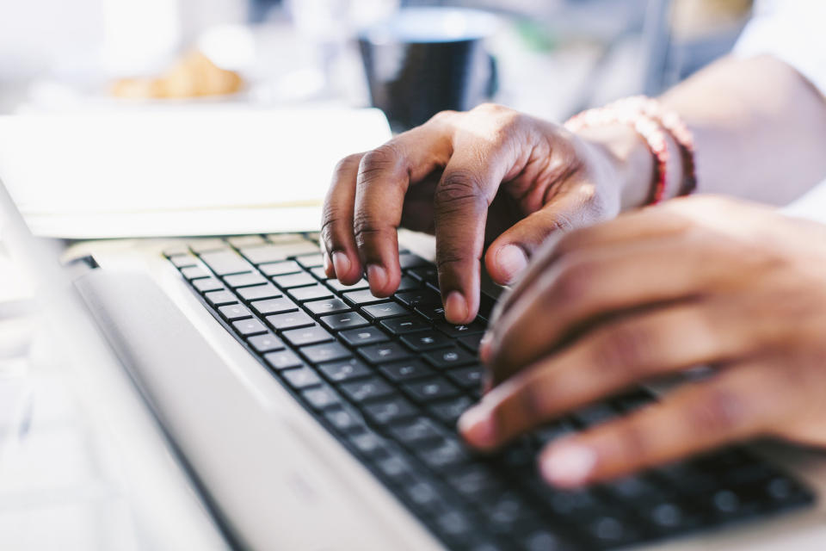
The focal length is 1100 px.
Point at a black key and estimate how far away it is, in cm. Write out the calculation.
Location: (431, 389)
Edges: (403, 389), (459, 389)
Apparent size = 459 - 403 = 56 px
Actual size ≈ 1.8 cm
Distance from the camera = focal length × actual size / apparent size = 1100 × 1.8 / 56 = 35.4 cm
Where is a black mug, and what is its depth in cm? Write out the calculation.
Location: (428, 63)
Edges: (367, 82), (495, 30)
Apparent size = √((495 - 367)² + (82 - 30)²) = 138 px
Actual size ≈ 9.8 cm
Distance from the camera = focal length × actual size / apparent size = 1100 × 9.8 / 138 = 78.1 cm
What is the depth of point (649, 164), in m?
0.644
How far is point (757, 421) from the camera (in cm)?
31.8
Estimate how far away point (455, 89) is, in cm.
77.3
